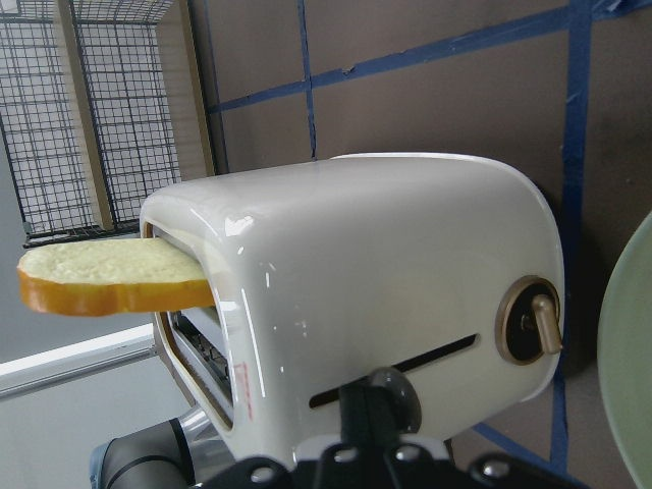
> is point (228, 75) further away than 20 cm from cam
Yes.
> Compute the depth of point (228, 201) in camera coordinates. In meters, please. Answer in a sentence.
Relative to the camera, point (228, 201) sits at a depth of 0.191 m.
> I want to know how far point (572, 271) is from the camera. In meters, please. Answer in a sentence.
The range from the camera to point (572, 271) is 0.230 m.
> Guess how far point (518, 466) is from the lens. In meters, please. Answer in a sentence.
From the lens, point (518, 466) is about 0.105 m away.
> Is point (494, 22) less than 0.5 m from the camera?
Yes.
